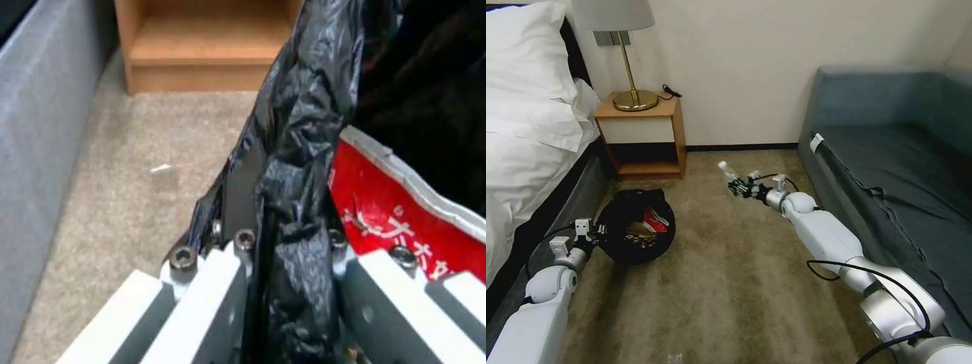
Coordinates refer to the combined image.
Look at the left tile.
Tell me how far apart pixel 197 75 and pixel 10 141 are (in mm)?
405

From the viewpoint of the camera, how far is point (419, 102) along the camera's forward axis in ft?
0.74

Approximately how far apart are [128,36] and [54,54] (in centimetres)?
19.3

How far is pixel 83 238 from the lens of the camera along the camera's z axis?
458 millimetres

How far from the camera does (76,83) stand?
0.55 metres

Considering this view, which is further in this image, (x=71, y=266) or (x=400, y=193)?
(x=71, y=266)

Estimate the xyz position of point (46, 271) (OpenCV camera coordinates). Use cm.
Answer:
(-26.4, 9.1, 42.1)

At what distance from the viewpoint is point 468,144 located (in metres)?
0.22

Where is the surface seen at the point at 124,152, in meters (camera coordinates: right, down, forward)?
(-0.218, -0.041, 0.574)

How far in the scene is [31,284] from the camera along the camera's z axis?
1.276 ft

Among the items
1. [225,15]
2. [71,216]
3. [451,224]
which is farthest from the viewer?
[225,15]

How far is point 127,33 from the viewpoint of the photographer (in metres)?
0.63

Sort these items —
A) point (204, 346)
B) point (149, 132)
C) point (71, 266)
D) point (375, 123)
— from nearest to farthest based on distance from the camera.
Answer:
point (204, 346)
point (375, 123)
point (71, 266)
point (149, 132)

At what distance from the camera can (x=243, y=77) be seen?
70.6cm

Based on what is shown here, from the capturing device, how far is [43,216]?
0.42 meters

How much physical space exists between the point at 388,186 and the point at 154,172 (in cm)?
40.7

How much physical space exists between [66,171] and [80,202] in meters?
0.04

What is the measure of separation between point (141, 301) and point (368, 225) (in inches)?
8.19

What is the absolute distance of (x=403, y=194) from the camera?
0.767 ft

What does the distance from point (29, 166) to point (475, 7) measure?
1.496 ft

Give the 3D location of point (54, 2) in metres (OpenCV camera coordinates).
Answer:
(-0.318, -0.227, 0.512)

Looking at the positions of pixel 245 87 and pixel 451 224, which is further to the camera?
pixel 245 87
